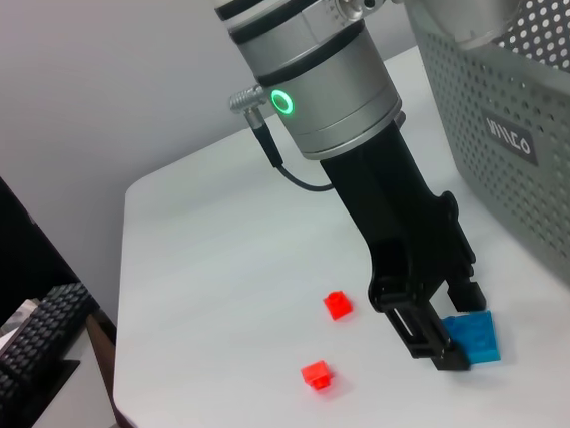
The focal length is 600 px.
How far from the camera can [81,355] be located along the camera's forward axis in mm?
924

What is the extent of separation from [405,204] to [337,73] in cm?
8.0

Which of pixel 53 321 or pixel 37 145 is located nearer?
pixel 37 145

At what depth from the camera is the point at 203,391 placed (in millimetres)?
439

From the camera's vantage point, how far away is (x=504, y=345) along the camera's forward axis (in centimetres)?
36.6

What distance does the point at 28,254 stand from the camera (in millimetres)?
935

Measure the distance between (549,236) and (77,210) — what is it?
0.650 m

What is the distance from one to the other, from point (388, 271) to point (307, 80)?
113 mm

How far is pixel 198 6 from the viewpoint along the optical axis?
0.751 m

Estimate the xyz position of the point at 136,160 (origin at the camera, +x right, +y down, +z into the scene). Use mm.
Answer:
(-199, -71, 822)

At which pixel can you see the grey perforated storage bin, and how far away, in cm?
[544, 158], 31.1 cm

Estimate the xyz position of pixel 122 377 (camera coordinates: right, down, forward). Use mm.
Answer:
(-129, 130, 489)

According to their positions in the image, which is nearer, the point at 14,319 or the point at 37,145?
the point at 37,145

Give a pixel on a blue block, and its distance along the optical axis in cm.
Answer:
[474, 336], 36.6 cm

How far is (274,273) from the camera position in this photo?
0.520 metres

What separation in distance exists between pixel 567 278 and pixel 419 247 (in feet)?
0.340

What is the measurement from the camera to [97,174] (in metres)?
0.818

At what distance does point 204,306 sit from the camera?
1.716 feet

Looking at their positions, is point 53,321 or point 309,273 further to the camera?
point 53,321
